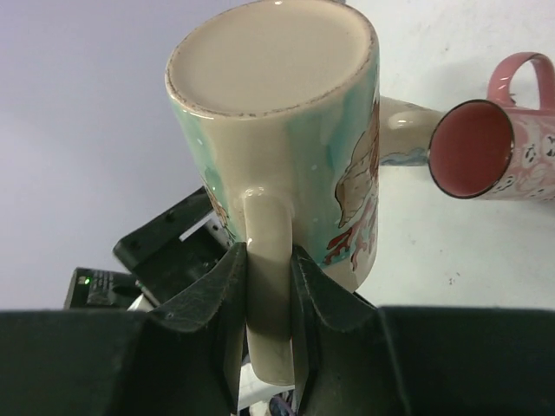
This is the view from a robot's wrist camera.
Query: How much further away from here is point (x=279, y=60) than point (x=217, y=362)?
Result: Approximately 4.2 cm
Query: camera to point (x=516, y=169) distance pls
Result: Approximately 26.8 cm
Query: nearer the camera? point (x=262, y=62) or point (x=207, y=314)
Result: Point (x=207, y=314)
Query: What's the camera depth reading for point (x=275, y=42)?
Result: Approximately 12.2 cm
